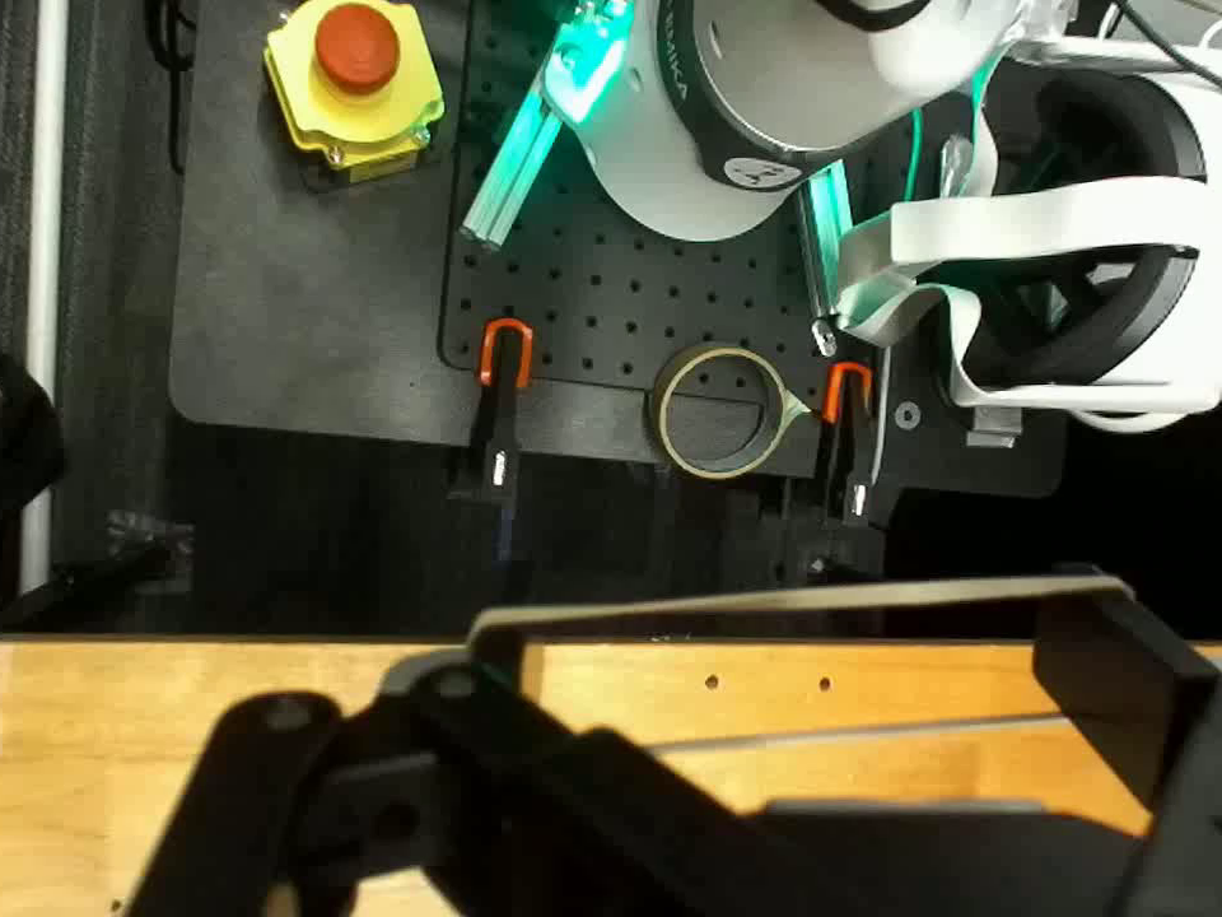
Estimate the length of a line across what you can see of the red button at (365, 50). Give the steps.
Physical size ≈ 4.1 cm
Edges: (315, 50), (400, 50)
Size in pixels = 400 - 315 = 85 px
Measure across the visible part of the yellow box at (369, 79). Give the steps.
Physical size ≈ 8.1 cm
Edges: (281, 108), (432, 59)
Size in pixels = √((432 - 281)² + (108 - 59)²) = 159 px
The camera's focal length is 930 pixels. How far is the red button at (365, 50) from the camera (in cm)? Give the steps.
Depth = focal length × physical size / size in pixels = 930 × 4.1 / 85 = 44.9 cm
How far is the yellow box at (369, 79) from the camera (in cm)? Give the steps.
Depth = focal length × physical size / size in pixels = 930 × 8.1 / 159 = 47.4 cm
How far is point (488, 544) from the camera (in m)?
1.387
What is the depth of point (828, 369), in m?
0.605
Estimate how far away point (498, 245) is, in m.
0.533
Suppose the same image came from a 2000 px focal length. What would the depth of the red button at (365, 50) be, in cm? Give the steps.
Depth = focal length × physical size / size in pixels = 2000 × 4.1 / 85 = 96.5 cm
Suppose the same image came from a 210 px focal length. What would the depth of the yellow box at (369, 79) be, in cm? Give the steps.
Depth = focal length × physical size / size in pixels = 210 × 8.1 / 159 = 10.7 cm
